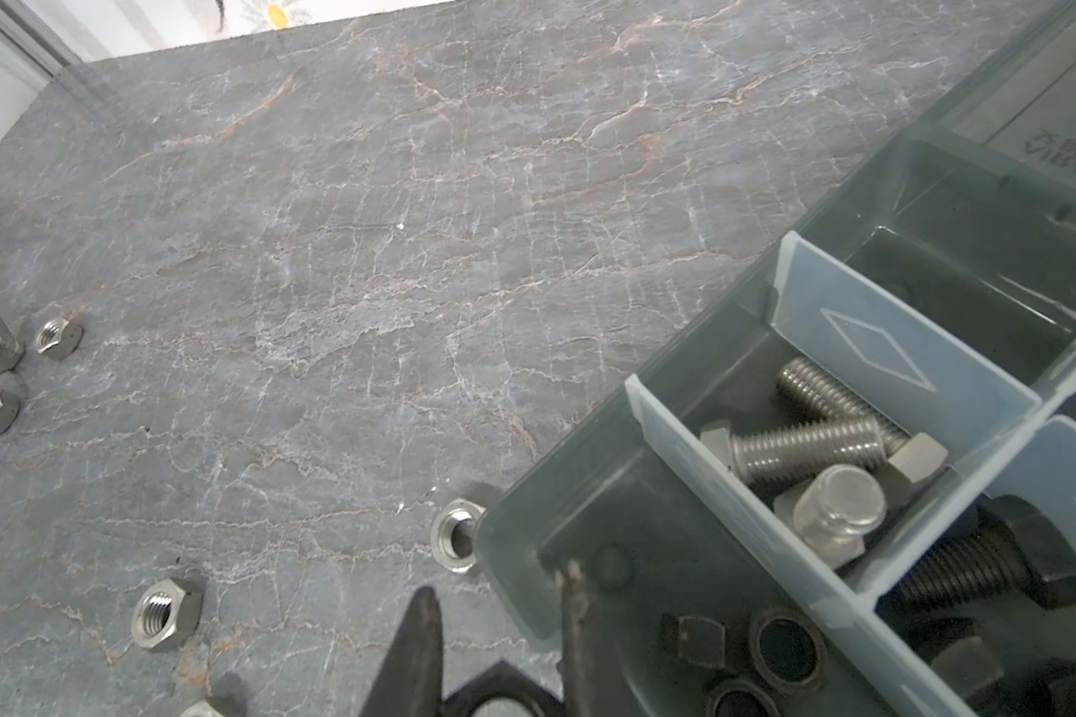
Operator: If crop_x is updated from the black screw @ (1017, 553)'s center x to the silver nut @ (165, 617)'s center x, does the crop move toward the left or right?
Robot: left
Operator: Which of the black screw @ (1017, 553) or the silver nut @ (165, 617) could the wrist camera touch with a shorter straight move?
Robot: the black screw
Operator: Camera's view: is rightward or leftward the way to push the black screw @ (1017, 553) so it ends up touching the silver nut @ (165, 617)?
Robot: leftward
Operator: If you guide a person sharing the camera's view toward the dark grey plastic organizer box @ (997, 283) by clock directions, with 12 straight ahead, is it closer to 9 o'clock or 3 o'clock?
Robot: 3 o'clock
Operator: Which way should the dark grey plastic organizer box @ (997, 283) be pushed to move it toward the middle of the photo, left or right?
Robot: left
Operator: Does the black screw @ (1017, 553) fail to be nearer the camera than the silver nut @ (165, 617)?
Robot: no
